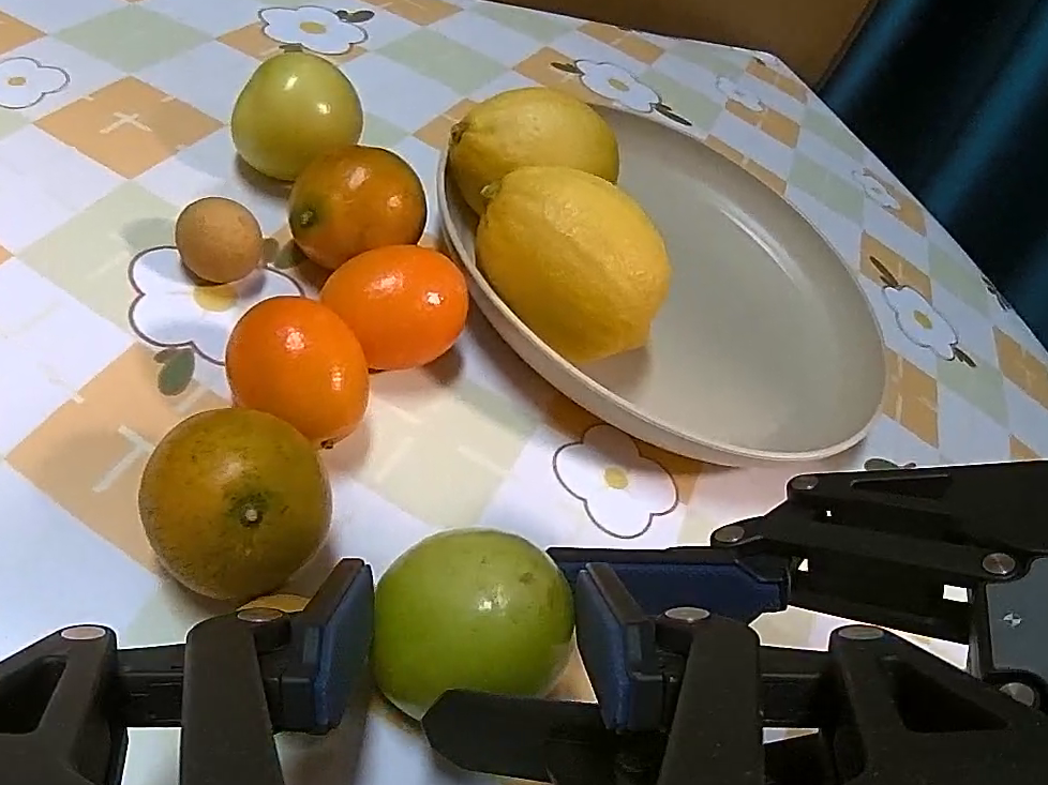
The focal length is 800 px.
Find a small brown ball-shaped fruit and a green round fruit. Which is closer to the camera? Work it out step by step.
Small brown ball-shaped fruit: at (219, 241), depth ≈ 22.8 cm
Green round fruit: at (474, 621), depth ≈ 15.1 cm
Depths: 15.1 < 22.8
Answer: green round fruit
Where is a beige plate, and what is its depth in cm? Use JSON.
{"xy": [768, 332], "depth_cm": 31.3}
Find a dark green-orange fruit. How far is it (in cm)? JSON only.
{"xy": [235, 503], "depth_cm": 15.4}
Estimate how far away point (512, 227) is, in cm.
23.2
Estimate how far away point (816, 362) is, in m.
0.306
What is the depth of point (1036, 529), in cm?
13.6
